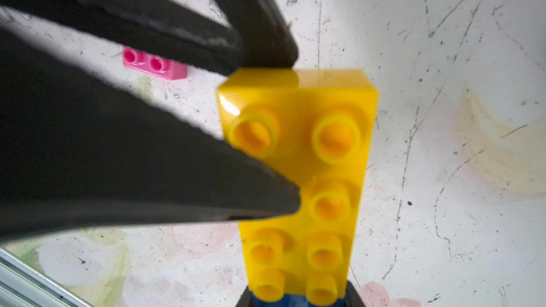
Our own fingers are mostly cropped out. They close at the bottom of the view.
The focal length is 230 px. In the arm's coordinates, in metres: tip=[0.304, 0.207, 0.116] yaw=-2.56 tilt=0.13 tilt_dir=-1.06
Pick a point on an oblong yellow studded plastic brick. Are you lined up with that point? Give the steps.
Oblong yellow studded plastic brick: pixel (325, 245)
Where the gripper would land: (297, 295)
Offset right in the picture ≈ 0.006 m
Offset up in the picture ≈ 0.039 m
Picture right, in the arm's axes = (cos(yaw), sin(yaw)) = (cos(-2.56), sin(-2.56)) = (-0.836, -0.549)
Picture up, in the arm's axes = (-sin(yaw), cos(yaw)) = (0.549, -0.836)
Move = offset right × picture right + offset up × picture up = 0.006 × (-0.836, -0.549) + 0.039 × (0.549, -0.836) = (0.016, -0.036) m
Goal = tip + move = (0.304, 0.207) + (0.016, -0.036) = (0.320, 0.171) m
Distance to move = √(0.016² + (-0.036)²) = 0.039 m
Lined up (within 0.02 m)? 0.039 ≥ 0.02, so no
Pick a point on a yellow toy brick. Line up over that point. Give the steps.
Yellow toy brick: pixel (297, 118)
Where the gripper would land: (297, 295)
Offset right in the picture ≈ -0.001 m
Offset up in the picture ≈ 0.071 m
Picture right, in the arm's axes = (cos(yaw), sin(yaw)) = (cos(-2.56), sin(-2.56)) = (-0.836, -0.549)
Picture up, in the arm's axes = (-sin(yaw), cos(yaw)) = (0.549, -0.836)
Move = offset right × picture right + offset up × picture up = -0.001 × (-0.836, -0.549) + 0.071 × (0.549, -0.836) = (0.040, -0.059) m
Goal = tip + move = (0.304, 0.207) + (0.040, -0.059) = (0.344, 0.148) m
Distance to move = √(0.040² + (-0.059)²) = 0.071 m
Lined up to begin with (within 0.02 m)? 0.071 ≥ 0.02, so no
